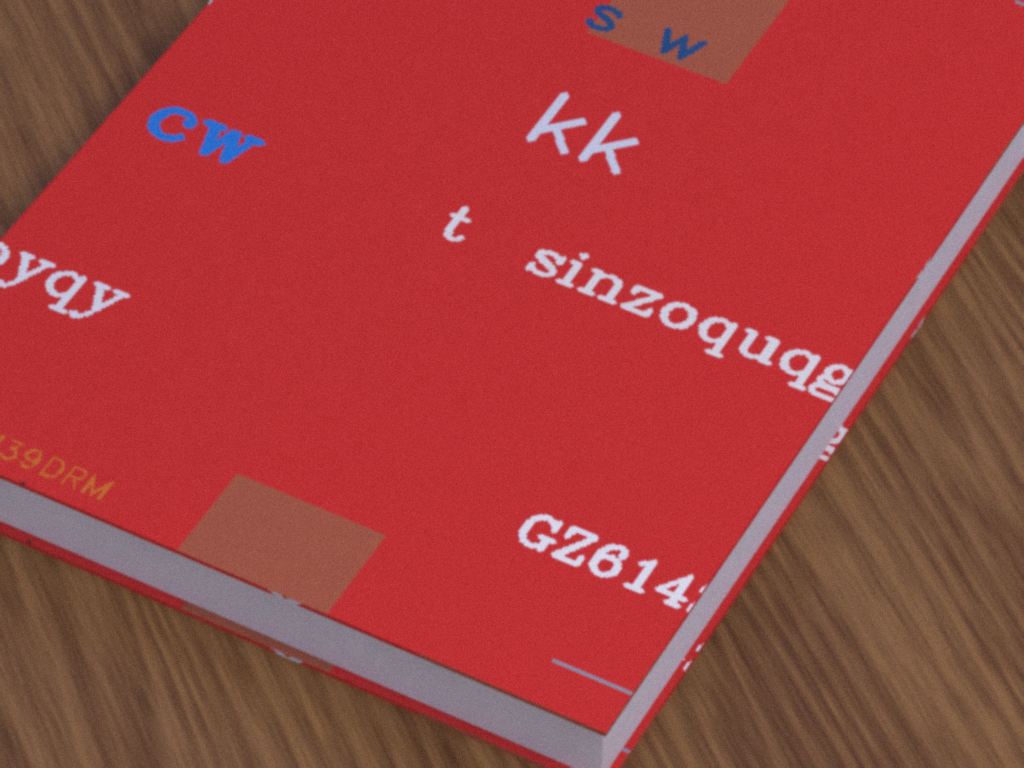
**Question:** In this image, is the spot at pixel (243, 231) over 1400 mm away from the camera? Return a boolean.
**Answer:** False

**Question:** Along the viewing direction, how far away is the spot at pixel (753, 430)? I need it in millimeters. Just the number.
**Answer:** 821

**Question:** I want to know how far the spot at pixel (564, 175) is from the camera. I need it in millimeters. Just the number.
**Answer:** 865

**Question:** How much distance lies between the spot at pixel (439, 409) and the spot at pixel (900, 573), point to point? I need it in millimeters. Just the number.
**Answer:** 86

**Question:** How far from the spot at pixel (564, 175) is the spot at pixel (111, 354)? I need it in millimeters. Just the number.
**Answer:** 94

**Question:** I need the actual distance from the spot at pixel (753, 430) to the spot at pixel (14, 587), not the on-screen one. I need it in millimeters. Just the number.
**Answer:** 133

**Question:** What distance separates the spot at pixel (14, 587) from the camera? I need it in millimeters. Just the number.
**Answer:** 817

